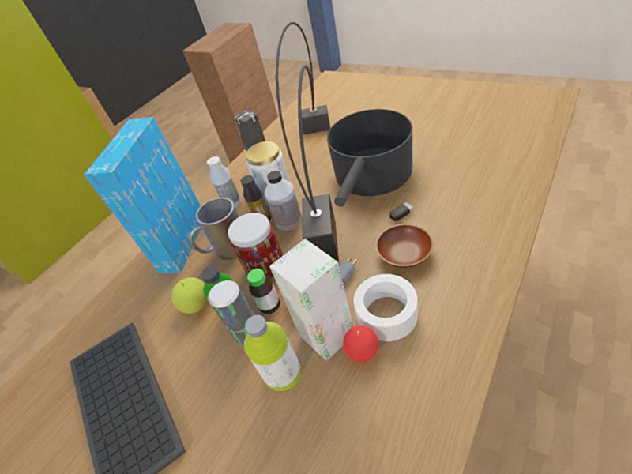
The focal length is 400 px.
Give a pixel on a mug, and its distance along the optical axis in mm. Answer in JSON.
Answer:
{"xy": [216, 229], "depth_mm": 836}

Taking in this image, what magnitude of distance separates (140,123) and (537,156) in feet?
2.895

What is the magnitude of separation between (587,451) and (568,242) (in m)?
0.808

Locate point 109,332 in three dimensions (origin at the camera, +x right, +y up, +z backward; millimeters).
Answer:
(-423, -197, -828)

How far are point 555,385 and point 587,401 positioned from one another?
89 millimetres

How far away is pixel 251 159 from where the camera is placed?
91.0 centimetres

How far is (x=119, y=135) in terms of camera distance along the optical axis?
2.614 ft

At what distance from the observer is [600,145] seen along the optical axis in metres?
1.989

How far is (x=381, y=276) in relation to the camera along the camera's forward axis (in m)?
0.733

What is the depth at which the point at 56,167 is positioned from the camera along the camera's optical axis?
206.4cm

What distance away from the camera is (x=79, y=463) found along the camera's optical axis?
0.655m

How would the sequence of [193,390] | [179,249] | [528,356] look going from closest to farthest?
[193,390], [179,249], [528,356]

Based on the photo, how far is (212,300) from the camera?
0.659 meters

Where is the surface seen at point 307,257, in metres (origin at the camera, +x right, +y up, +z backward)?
(-0.012, -0.031, -0.591)

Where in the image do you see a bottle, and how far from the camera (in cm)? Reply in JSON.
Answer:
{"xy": [283, 202], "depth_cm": 87.4}

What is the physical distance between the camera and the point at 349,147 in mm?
1066

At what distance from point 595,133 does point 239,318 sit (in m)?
2.177

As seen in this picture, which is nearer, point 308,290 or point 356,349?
point 308,290

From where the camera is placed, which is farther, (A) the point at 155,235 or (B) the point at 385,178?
(B) the point at 385,178

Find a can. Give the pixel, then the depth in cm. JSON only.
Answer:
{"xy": [231, 309], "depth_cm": 66.2}
